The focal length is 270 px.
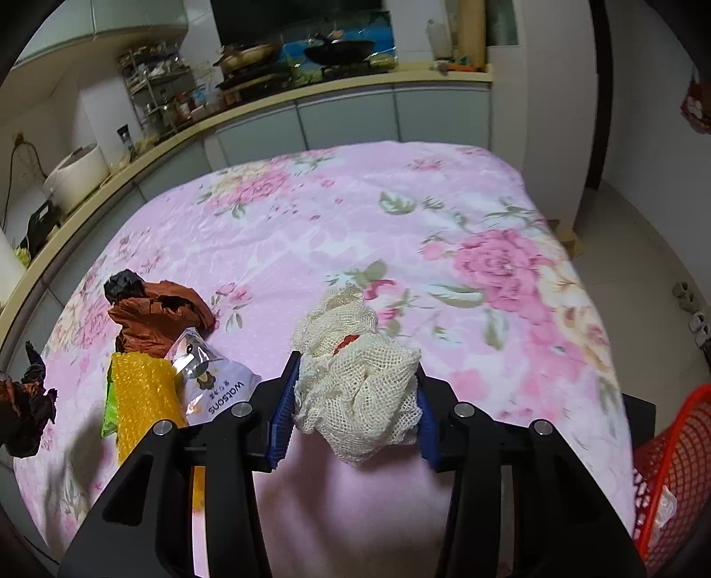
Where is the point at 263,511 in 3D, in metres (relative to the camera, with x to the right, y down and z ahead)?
(-0.042, 0.102, 0.091)

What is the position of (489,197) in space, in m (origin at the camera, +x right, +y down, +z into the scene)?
(0.130, -0.091, 0.227)

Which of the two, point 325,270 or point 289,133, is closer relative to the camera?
point 325,270

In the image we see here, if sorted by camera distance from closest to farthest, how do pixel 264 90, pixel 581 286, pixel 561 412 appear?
pixel 561 412
pixel 581 286
pixel 264 90

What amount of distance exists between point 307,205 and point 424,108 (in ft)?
2.86

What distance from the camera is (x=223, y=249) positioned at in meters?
0.24

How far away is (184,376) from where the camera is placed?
116 millimetres

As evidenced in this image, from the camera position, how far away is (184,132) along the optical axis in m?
0.77

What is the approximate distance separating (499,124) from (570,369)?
1.03 m

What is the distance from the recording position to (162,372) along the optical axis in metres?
0.10

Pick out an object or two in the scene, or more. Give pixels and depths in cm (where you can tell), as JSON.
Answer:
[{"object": "red basket", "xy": [667, 480]}, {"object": "brown bag", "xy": [156, 316], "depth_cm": 14.3}, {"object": "yellow bubble sheet", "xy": [142, 400], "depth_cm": 8.7}, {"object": "white printed pouch", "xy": [218, 387], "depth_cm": 11.6}]

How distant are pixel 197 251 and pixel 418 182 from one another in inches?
9.43

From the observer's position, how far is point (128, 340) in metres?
0.14

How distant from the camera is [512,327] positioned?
0.13 meters

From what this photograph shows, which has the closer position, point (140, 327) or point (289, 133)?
point (140, 327)

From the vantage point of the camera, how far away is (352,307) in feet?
0.39

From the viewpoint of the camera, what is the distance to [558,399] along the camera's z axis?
3.81 inches

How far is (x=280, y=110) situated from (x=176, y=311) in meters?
0.99
